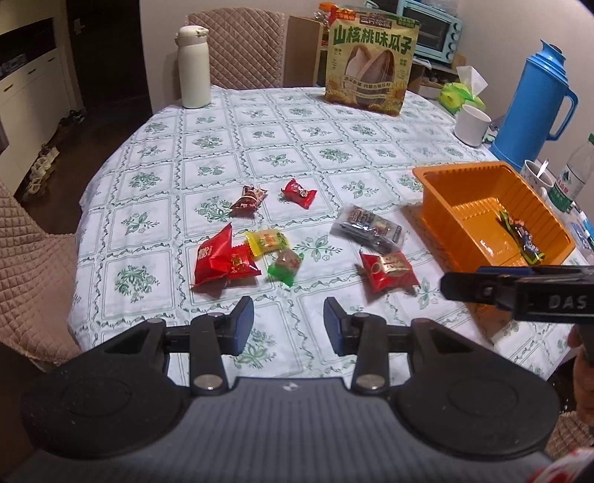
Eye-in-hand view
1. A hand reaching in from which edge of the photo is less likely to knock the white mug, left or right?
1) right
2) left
2
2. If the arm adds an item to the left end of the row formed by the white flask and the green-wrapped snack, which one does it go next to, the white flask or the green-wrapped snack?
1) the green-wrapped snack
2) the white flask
2
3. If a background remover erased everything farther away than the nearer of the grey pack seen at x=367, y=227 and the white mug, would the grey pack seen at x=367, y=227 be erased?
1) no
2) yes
1
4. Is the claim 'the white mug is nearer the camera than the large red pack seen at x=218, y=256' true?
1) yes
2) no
2
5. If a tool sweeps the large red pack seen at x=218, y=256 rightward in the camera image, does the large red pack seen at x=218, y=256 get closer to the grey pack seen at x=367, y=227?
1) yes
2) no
1
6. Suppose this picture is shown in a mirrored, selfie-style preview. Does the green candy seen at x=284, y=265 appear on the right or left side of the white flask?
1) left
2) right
1
